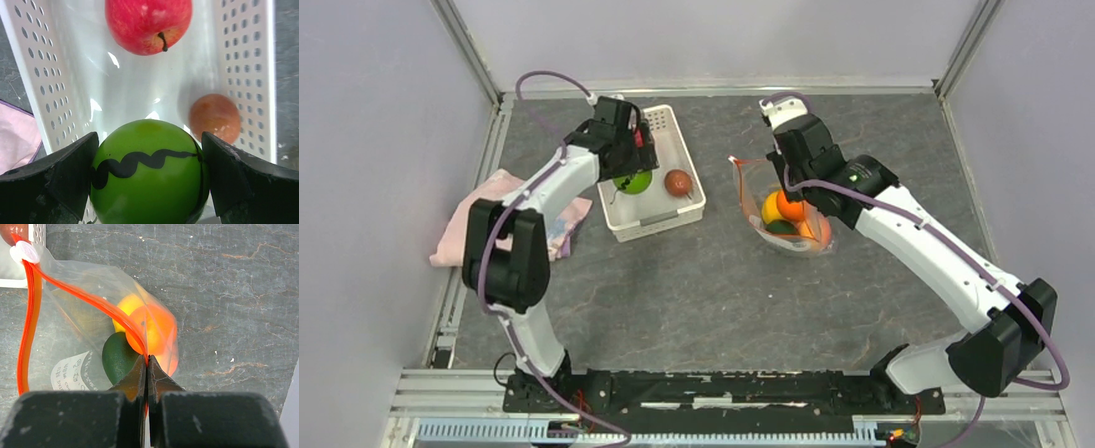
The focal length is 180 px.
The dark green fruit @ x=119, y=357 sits 27.8 cm from the camera.
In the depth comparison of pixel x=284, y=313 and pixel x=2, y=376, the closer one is pixel x=2, y=376.
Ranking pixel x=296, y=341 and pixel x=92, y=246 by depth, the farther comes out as pixel x=296, y=341.
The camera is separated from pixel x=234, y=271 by 41.1 cm.
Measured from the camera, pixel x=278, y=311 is 44.2 cm away.
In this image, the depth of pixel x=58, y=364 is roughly 33.9 cm.
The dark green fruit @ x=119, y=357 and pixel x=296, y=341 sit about 45.6 cm from each other.
